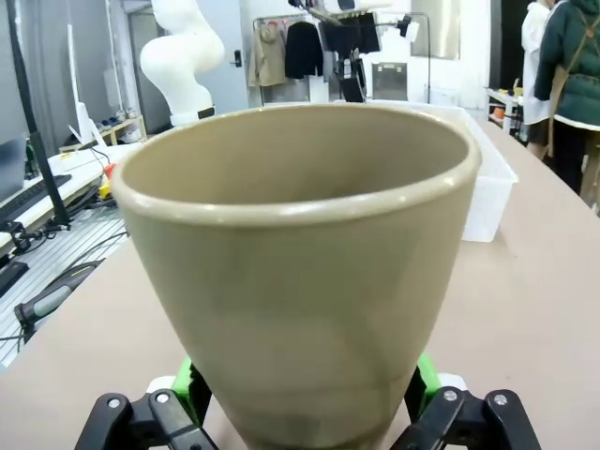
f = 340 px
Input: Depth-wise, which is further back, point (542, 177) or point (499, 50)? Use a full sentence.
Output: When point (542, 177) and point (499, 50) are compared by camera distance, the farther is point (499, 50).
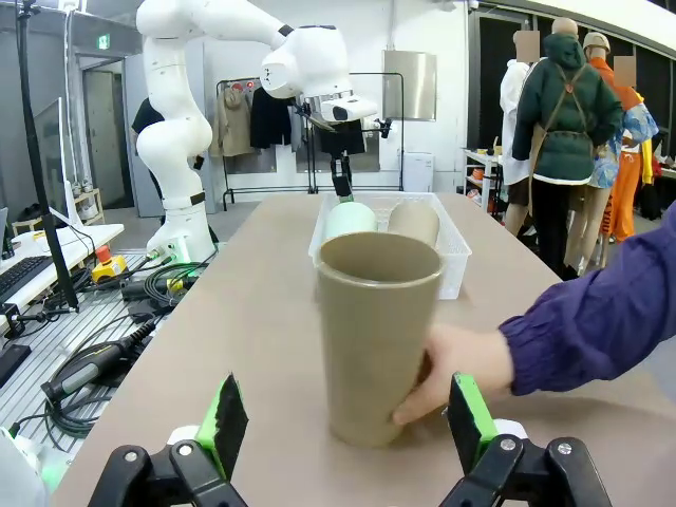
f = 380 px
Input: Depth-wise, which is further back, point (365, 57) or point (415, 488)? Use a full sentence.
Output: When point (365, 57) and point (415, 488) are compared by camera distance, the farther is point (365, 57).
